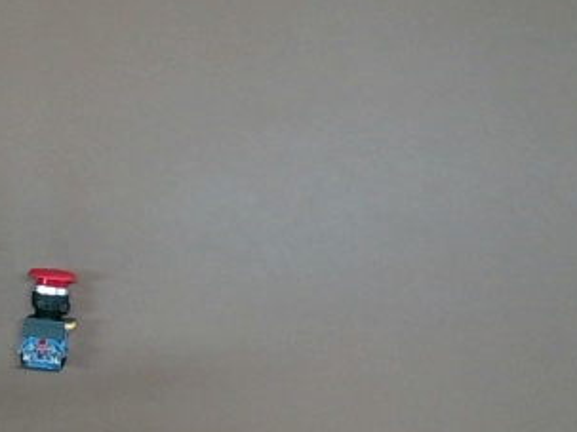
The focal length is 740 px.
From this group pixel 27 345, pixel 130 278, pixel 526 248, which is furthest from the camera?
pixel 526 248

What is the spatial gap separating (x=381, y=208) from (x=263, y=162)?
4.03 inches

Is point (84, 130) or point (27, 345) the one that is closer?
point (27, 345)

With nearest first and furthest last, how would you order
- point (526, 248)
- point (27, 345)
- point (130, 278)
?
point (27, 345), point (130, 278), point (526, 248)

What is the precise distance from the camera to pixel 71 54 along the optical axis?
0.593 meters

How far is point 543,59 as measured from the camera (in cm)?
63.7

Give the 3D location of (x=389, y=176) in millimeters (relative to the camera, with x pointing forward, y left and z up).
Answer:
(617, -79, 32)

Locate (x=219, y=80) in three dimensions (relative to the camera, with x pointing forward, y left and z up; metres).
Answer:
(0.606, 0.057, 0.110)

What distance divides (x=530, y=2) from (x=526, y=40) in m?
0.031

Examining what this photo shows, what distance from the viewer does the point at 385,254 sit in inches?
24.15

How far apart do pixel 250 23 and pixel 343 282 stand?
0.735 feet

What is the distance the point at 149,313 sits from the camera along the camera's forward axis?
588mm

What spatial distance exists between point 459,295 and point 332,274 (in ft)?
0.342

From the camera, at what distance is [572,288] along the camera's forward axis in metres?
0.629

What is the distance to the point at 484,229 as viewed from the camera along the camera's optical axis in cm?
62.4

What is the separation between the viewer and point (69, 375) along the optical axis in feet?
1.894

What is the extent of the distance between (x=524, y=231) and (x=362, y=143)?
0.148 metres

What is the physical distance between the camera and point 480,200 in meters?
0.625

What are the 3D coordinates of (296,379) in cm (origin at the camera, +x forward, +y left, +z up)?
(59.9, -0.5, -13.3)

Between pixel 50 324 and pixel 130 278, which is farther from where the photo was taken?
pixel 130 278

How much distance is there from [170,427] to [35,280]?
0.163m

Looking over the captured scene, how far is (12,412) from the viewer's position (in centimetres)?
57.0

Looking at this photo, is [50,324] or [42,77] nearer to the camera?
[50,324]
